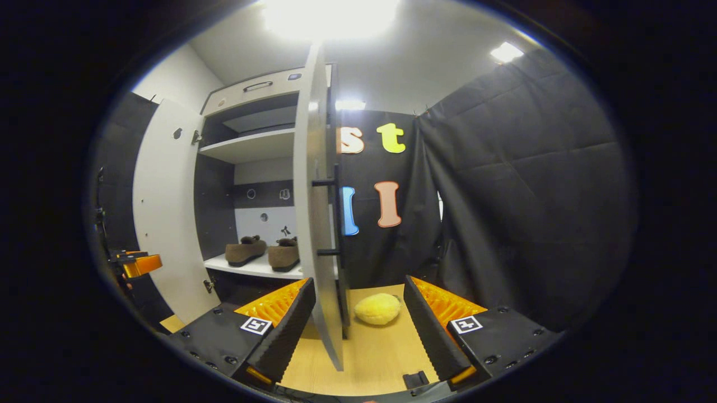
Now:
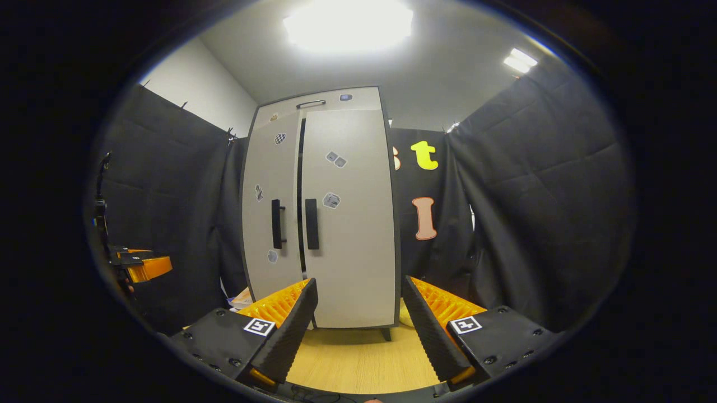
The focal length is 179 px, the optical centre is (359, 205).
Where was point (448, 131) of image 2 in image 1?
[419, 114]
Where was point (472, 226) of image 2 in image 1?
[439, 214]
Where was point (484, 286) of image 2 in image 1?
[453, 278]
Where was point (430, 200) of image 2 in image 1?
[394, 185]
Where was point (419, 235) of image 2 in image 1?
[381, 222]
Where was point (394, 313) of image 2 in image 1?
[341, 312]
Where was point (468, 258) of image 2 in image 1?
[435, 247]
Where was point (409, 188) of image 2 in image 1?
[372, 171]
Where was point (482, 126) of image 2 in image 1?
[455, 110]
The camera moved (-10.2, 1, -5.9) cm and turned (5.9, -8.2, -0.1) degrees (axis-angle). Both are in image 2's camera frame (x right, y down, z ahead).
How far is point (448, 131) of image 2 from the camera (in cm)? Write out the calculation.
In image 1: (419, 114)
Lens distortion: too large to triangulate
Depth: about 132.3 cm
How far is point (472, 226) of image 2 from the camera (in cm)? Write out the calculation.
In image 1: (439, 214)
Lens distortion: too large to triangulate
Depth: about 109.1 cm
